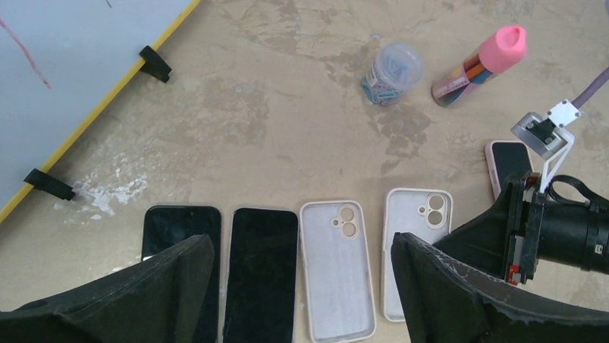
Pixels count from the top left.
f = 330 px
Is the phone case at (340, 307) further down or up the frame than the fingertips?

Down

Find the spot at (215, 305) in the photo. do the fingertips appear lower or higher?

Higher

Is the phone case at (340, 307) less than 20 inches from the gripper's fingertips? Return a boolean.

True

